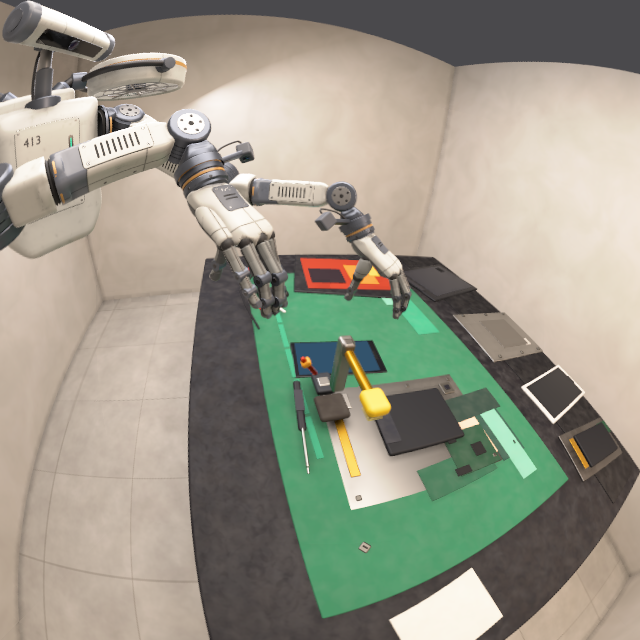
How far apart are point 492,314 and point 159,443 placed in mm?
2012

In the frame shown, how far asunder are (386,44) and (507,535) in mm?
3191

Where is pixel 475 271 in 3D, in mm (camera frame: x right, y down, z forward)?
(1366, -426, 2233)

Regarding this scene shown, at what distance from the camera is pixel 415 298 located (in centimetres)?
145.1

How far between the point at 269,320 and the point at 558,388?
4.395 ft

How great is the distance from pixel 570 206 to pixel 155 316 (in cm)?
330.6

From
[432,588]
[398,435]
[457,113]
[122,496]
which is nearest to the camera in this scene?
[432,588]

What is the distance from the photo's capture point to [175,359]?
1.86m

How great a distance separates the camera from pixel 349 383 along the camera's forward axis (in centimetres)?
92.0

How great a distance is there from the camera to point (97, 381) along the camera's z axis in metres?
1.55

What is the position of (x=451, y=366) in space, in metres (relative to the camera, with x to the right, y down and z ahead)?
(0.518, 0.183, 1.036)

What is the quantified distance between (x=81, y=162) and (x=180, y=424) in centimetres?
158.0

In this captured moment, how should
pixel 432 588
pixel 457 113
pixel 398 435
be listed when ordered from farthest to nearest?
pixel 457 113, pixel 398 435, pixel 432 588

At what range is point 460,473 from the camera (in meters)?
0.65

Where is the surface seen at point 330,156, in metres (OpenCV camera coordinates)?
(0.091, -1.416, 2.198)

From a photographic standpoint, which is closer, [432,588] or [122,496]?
[432,588]

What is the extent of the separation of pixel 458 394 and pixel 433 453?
0.28 m

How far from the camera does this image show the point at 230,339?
1041mm

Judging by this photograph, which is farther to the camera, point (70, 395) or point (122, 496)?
point (70, 395)

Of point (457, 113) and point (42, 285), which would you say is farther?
point (457, 113)

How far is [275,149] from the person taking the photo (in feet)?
6.71

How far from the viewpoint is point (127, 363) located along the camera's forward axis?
1.74 m

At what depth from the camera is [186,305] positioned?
2412 mm
